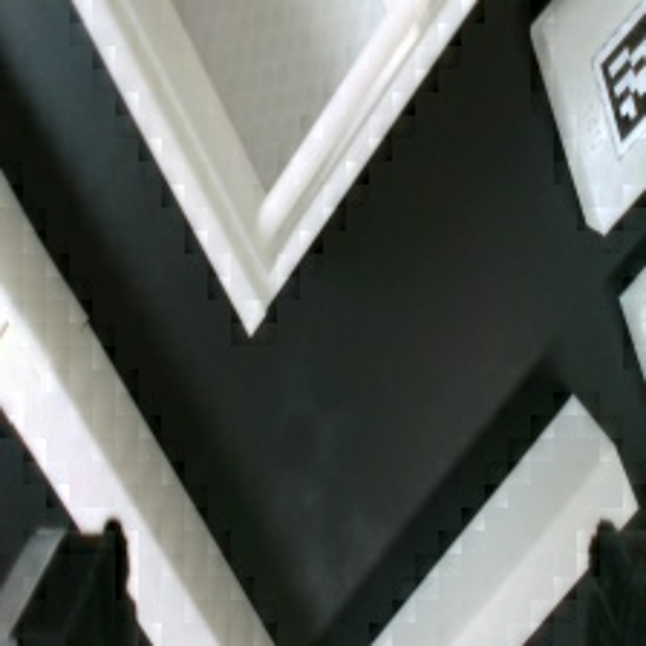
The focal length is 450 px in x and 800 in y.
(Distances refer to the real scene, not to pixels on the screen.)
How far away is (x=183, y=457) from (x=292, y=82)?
10.5 centimetres

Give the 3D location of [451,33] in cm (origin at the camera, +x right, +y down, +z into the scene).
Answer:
(3.4, -4.4, 12.5)

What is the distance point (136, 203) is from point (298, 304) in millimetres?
69

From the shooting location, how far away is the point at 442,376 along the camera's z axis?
0.20 meters

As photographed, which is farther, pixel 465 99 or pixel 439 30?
pixel 465 99

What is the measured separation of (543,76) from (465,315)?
6.2 cm

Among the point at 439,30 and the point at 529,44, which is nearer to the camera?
the point at 439,30

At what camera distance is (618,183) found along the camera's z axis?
17.9cm

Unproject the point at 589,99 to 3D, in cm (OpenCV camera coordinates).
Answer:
(10.0, -4.7, 17.4)

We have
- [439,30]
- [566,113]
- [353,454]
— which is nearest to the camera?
[439,30]

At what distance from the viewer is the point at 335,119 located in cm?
13.3

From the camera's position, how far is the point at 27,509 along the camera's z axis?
207mm

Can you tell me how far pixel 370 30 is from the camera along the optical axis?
0.582 feet

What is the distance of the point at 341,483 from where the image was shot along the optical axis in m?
0.21

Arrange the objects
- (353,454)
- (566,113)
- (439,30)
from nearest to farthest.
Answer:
(439,30) → (566,113) → (353,454)

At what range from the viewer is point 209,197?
0.420 feet

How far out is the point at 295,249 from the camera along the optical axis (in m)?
0.13

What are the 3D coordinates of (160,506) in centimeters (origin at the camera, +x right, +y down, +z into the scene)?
(-6.9, 4.4, 18.9)

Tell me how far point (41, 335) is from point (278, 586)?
11.7 cm

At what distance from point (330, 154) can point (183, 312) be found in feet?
0.29

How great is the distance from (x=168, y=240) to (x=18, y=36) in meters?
0.07

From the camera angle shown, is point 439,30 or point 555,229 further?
point 555,229

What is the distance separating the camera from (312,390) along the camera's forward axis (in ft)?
0.66
